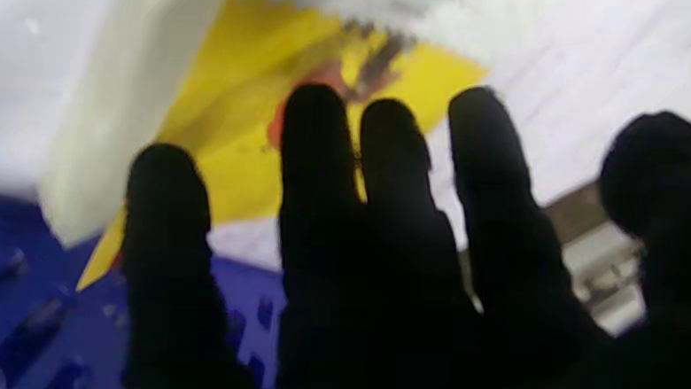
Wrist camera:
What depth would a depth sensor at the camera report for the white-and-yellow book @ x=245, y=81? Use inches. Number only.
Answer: 6.7
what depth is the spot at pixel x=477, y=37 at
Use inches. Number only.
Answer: 8.1
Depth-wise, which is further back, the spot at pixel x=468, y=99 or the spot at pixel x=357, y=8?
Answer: spot at pixel x=357, y=8
